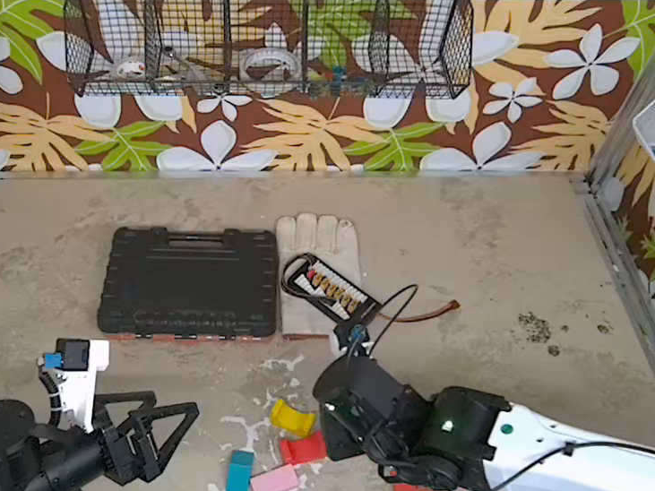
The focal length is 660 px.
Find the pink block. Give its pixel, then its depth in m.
(279, 480), 0.867 m
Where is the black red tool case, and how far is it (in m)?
(155, 284), 1.012 m
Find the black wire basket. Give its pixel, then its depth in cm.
(152, 21), 98.0 cm
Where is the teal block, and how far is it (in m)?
(237, 481), 0.869 m
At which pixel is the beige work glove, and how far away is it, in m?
(335, 239), 1.114 m
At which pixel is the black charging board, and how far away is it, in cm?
(355, 308), 101.3 cm
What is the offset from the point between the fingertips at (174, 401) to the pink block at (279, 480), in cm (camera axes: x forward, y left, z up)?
15.0, -12.1, -14.1
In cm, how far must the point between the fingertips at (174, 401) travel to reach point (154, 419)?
8.3
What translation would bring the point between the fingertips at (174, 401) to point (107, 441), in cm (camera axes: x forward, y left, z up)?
-9.3, 5.2, -1.5
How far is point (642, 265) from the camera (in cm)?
115.1
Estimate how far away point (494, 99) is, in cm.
113.6
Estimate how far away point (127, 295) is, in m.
1.003
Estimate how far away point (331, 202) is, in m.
1.206
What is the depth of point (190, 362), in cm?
98.4
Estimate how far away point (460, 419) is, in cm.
56.5
